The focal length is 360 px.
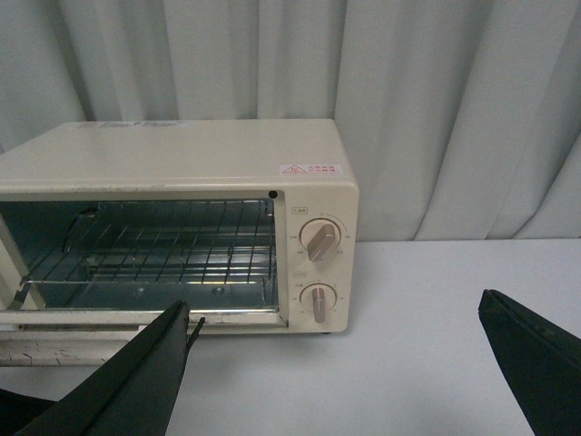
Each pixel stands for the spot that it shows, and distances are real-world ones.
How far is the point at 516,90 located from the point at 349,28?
0.677 ft

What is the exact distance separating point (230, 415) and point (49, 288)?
0.779 feet

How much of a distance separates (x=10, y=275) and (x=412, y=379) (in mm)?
417

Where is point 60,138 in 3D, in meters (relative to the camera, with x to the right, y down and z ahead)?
(-0.263, -0.096, 0.409)

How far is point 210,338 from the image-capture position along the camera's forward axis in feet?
1.367

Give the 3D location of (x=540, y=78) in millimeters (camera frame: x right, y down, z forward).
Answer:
(282, -163, 405)

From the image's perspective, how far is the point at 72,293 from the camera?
42.7 cm

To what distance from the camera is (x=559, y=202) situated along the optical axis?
1.725ft

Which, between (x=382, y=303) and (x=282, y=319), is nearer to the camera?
(x=282, y=319)

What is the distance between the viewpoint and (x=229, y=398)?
355mm

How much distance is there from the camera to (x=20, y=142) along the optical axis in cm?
47.0

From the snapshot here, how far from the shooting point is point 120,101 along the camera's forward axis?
1.476 ft

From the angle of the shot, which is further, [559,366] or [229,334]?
[229,334]

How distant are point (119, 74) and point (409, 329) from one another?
0.462m

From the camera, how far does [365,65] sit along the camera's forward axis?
1.382 ft

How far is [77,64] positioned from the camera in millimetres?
456

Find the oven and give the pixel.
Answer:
(182, 163)

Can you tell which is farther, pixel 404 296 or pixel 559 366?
pixel 404 296
